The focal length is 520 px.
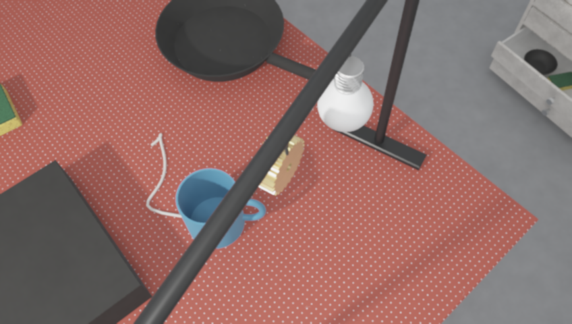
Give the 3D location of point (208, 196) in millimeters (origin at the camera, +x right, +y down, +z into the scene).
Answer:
(-124, 55, 821)

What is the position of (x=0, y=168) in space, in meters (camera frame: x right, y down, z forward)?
(-0.482, 0.011, 0.872)

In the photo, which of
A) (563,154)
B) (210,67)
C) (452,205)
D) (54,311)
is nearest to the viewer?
(54,311)

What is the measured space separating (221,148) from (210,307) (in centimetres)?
26.8

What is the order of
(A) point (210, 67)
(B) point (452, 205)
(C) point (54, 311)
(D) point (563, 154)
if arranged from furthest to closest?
(D) point (563, 154), (A) point (210, 67), (B) point (452, 205), (C) point (54, 311)

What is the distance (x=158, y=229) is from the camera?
0.808m

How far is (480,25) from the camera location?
2.246 meters

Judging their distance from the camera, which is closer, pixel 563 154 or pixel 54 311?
pixel 54 311

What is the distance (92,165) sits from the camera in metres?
0.869

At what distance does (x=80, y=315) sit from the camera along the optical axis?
68.4 cm

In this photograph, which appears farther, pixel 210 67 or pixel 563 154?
pixel 563 154

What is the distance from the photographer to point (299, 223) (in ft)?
2.645

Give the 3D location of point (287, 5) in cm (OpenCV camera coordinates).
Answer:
(0.5, -70.8, 234.1)

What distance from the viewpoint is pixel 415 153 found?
0.848 meters

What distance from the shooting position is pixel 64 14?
1.046 metres

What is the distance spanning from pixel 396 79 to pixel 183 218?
0.352m

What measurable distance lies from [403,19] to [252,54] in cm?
41.2

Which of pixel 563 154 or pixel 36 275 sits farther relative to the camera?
pixel 563 154

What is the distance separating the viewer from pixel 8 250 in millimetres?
732

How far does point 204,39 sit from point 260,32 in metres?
0.109

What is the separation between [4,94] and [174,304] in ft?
2.453

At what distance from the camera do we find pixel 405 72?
213.3 cm

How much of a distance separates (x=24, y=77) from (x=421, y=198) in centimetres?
75.2
